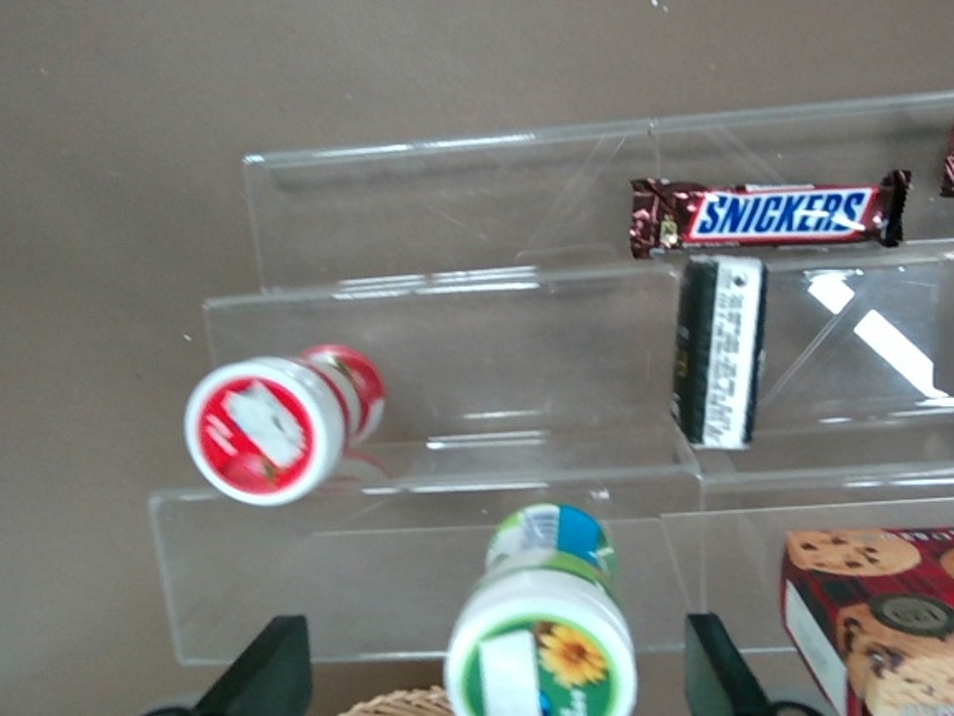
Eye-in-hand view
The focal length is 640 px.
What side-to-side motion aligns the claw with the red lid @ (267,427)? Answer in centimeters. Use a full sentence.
The arm's lateral step to align the jaws with the red lid @ (267,427) is 9.2 cm left.
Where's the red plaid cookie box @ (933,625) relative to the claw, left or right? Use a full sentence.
With respect to the fingers, the red plaid cookie box @ (933,625) is located on the right.
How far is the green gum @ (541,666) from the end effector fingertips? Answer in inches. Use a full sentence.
The straight-line distance between the gripper tips and the green gum @ (541,666) is 1.4 in.
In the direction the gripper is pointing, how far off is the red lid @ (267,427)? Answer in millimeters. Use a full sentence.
To be level with the red lid @ (267,427), the gripper must still advance 87 mm.
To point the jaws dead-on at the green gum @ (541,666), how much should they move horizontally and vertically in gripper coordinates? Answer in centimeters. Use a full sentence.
To line the gripper up with the green gum @ (541,666) in its own frame, it should move 1.0 cm right and 2.5 cm down.
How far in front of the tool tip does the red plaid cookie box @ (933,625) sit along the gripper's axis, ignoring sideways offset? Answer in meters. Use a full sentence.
Along the gripper's pointing direction, the red plaid cookie box @ (933,625) lies ahead of the fingertips by 0.031 m.
